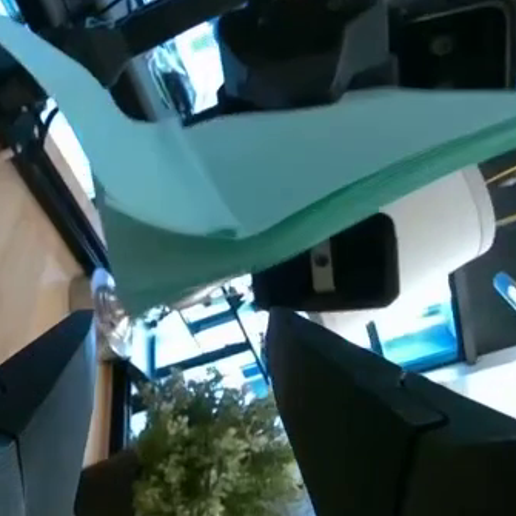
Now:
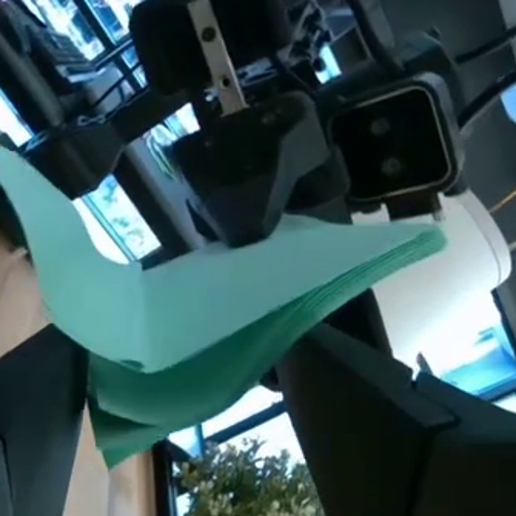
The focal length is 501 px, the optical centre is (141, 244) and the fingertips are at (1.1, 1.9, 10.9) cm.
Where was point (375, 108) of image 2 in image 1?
[440, 23]
